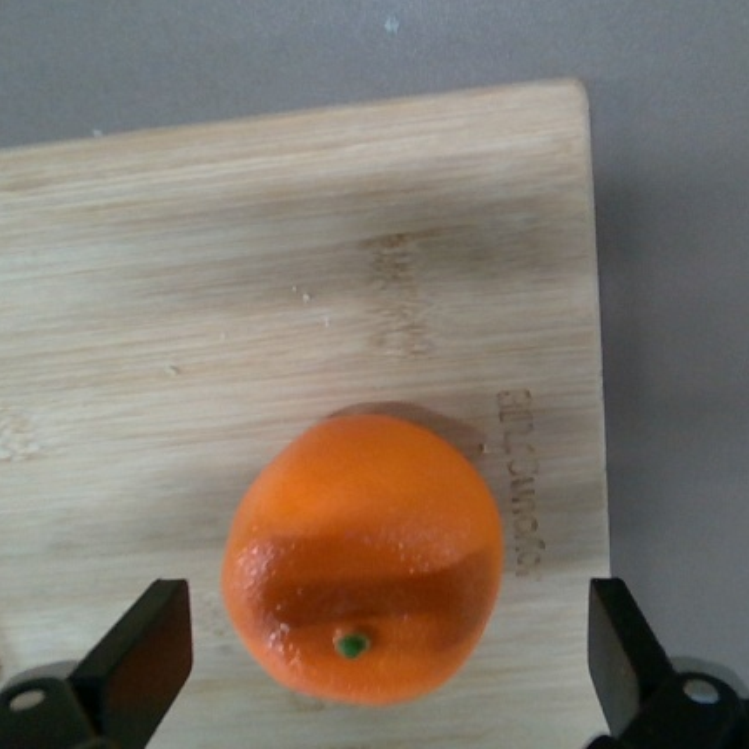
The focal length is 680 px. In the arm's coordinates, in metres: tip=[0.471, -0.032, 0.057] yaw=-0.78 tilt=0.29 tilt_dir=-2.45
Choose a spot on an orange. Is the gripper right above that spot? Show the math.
Orange: pixel (364, 556)
Going straight down, the gripper lands at: (391, 593)
Offset right in the picture ~ -0.006 m
Offset up in the picture ~ 0.013 m
Picture right, in the arm's axes = (cos(yaw), sin(yaw)) = (cos(-0.78), sin(-0.78)) = (0.711, -0.703)
Picture up, in the arm's axes = (-sin(yaw), cos(yaw)) = (0.703, 0.711)
Move = offset right * picture right + offset up * picture up = -0.006 * (0.711, -0.703) + 0.013 * (0.703, 0.711) = (0.005, 0.013) m
New position = tip + move = (0.471, -0.032) + (0.005, 0.013) = (0.476, -0.019) m
Length of the move = sqrt(0.005**2 + 0.013**2) = 0.014 m
Lined up (within 0.02 m)? 0.014 < 0.02, so yes
